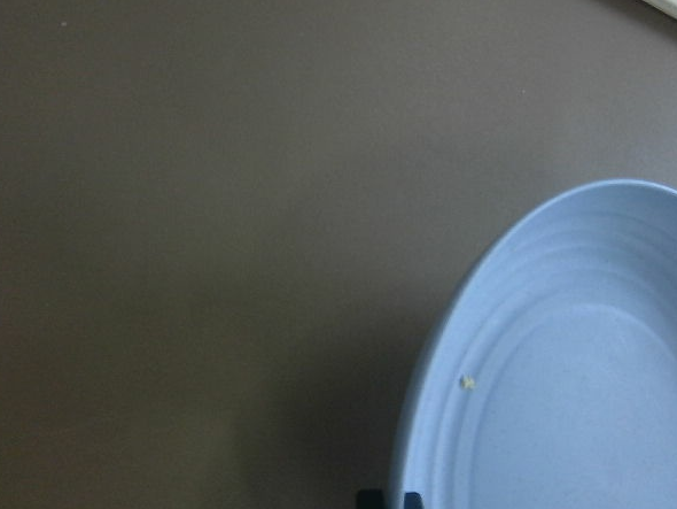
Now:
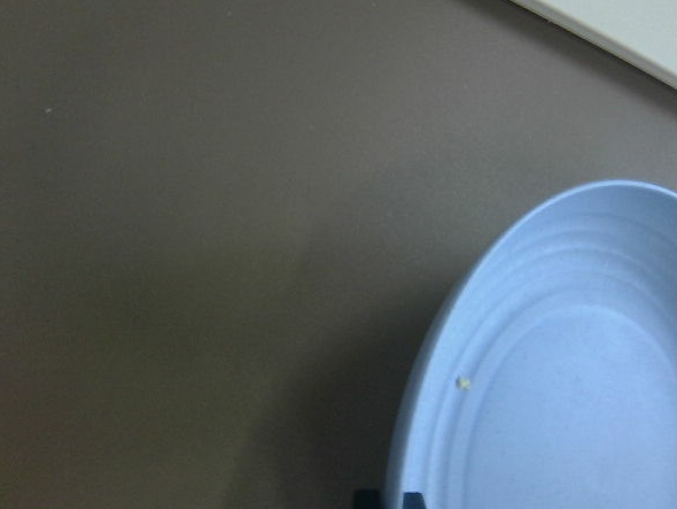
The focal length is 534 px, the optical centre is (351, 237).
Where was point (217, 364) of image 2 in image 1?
[235, 239]
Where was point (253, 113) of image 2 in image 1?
[247, 19]
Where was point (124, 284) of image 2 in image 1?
[147, 172]
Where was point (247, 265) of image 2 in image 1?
[253, 155]
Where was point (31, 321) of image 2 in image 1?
[70, 205]
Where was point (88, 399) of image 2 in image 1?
[127, 269]
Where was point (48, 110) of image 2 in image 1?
[62, 20]
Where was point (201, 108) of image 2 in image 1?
[200, 16]
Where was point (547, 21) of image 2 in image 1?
out of view
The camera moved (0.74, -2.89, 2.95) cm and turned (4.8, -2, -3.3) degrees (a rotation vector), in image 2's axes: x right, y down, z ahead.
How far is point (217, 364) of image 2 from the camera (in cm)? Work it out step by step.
In image 1: (235, 239)
Lens distortion: small
Without the rotation = (235, 239) rotated by (-4.8, 2, 3.3) degrees = (253, 278)
Shift in y = 278 - 364 = -86 px
Pixels from centre = 278 - 237 = 41 px
Depth = (focal length * move down - pixels from centre * move ahead) / shift = (534 * (-2.89) - 41 * 2.95) / (-86) = (-1543.26 - 120.95) / (-86) = -1664.21 / (-86) = 19.4 cm
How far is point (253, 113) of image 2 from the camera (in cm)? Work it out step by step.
In image 1: (247, 19)
Lens distortion: small
Without the rotation = (247, 19) rotated by (-4.8, 2, 3.3) degrees = (280, 66)
Shift in y = 66 - 113 = -47 px
Pixels from centre = 66 - 237 = -171 px
Depth = (focal length * move down - pixels from centre * move ahead) / shift = (534 * (-2.89) - (-171) * 2.95) / (-47) = (-1543.26 - (-504.45)) / (-47) = -1038.81 / (-47) = 22.1 cm
